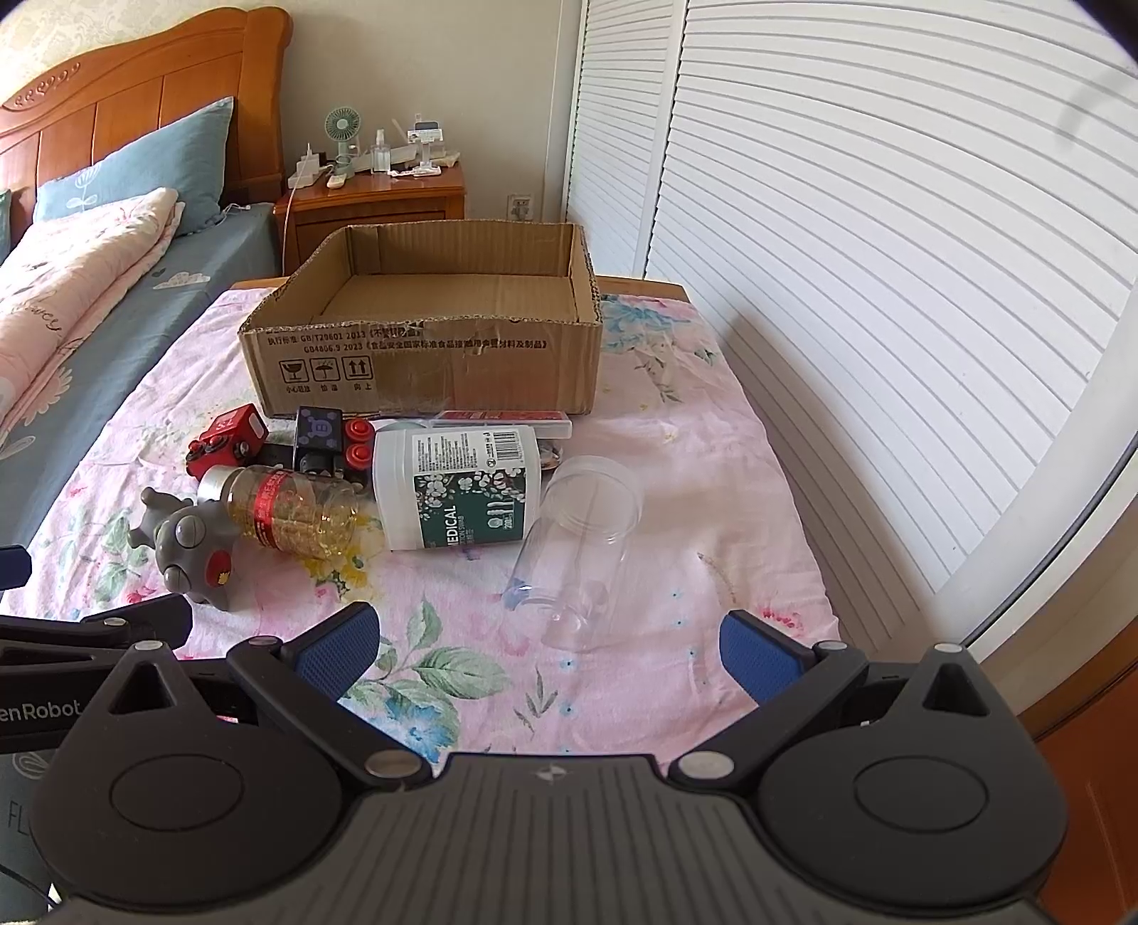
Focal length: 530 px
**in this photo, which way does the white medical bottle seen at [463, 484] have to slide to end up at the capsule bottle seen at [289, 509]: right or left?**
left

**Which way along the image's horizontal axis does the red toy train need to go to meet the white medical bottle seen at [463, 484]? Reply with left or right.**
right

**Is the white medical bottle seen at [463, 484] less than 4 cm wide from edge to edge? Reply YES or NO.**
NO

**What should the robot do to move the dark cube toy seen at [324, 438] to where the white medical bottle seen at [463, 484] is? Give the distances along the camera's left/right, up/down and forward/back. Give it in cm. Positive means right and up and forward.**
[9.4, -2.8, -4.3]

